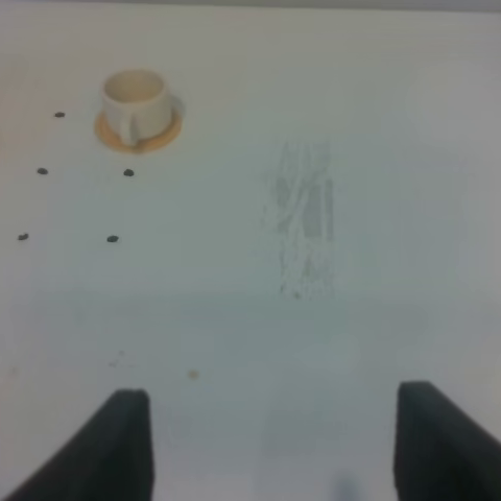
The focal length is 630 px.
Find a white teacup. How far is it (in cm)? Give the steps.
Position in the image: (137, 96)
Opposite edges: (121, 72), (152, 136)
Span in pixels = √((152 - 121)² + (136 - 72)²) = 71 px
True span ≈ 6.1 cm
Depth = focal length · true span / span in pixels = 630 · 6.1 / 71 = 54.1 cm
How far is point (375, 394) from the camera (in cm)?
38.4
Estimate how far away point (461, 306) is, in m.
0.427
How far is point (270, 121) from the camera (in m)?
0.560
